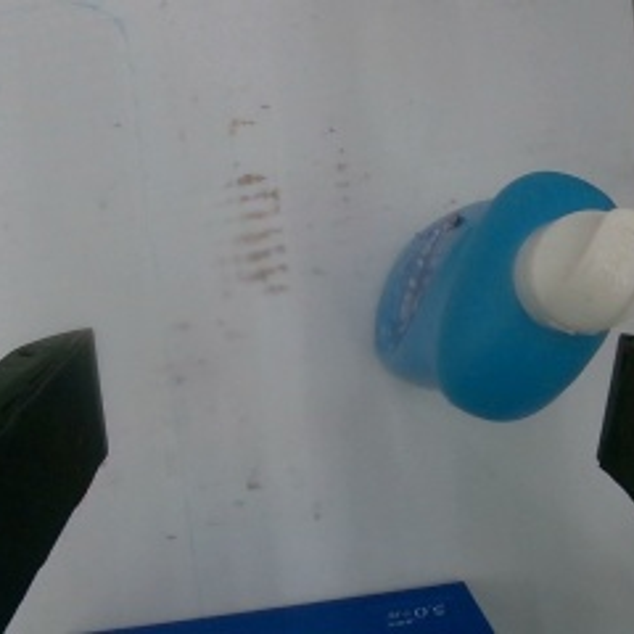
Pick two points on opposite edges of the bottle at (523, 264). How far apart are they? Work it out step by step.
Real span ≈ 8.2 cm
Edges: (447, 395), (574, 178)
Span in pixels = √((574 − 447)² + (395 − 178)²) = 251 px
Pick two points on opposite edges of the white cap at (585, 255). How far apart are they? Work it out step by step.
Real span ≈ 3.3 cm
Edges: (585, 212), (585, 331)
Span in pixels = 331 − 212 = 119 px
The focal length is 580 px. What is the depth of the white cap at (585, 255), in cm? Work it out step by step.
Distance = focal length × real span / span in pixels = 580 × 3.3 / 119 = 16.1 cm
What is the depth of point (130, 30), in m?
0.352
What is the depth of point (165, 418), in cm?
34.2
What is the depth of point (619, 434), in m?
0.091
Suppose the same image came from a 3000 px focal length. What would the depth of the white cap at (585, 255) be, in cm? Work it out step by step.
Distance = focal length × real span / span in pixels = 3000 × 3.3 / 119 = 83.2 cm
